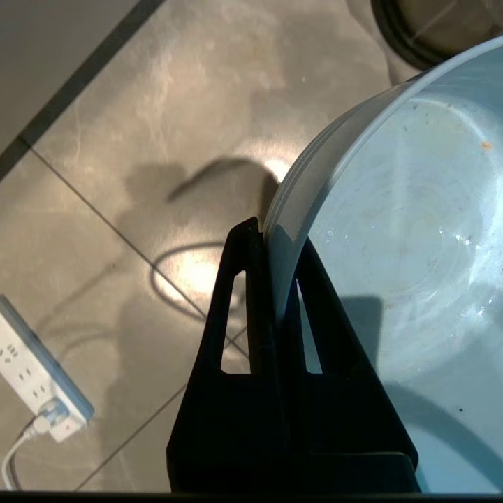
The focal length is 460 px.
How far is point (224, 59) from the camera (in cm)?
57.1
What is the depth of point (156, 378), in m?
0.65
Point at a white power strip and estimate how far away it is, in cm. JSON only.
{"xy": [1, 334], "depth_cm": 60.7}
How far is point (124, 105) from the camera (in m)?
0.58
